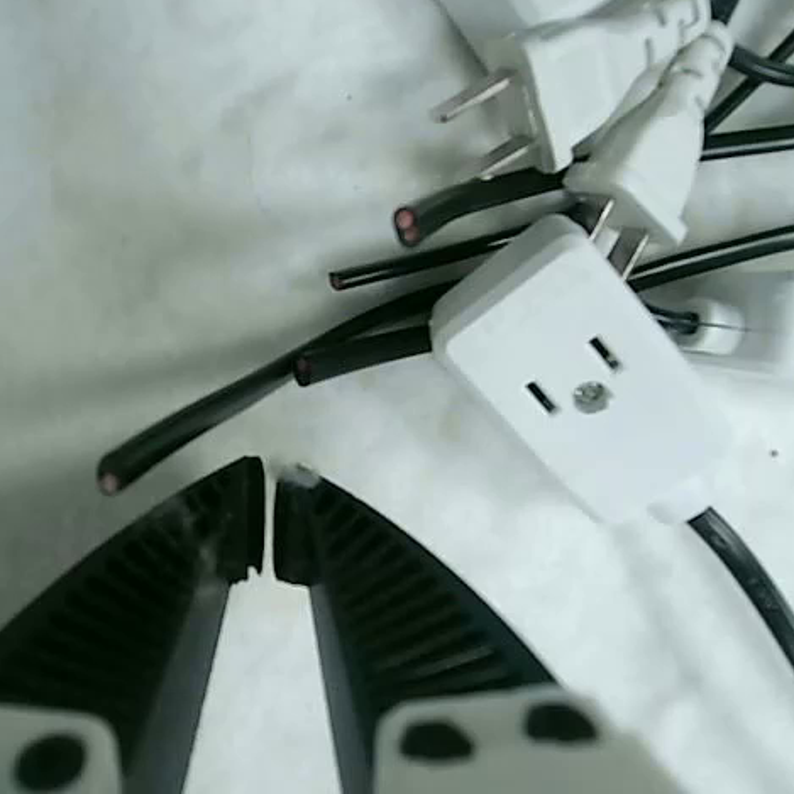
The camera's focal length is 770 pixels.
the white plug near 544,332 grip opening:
3 cm
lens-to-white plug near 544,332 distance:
12 cm
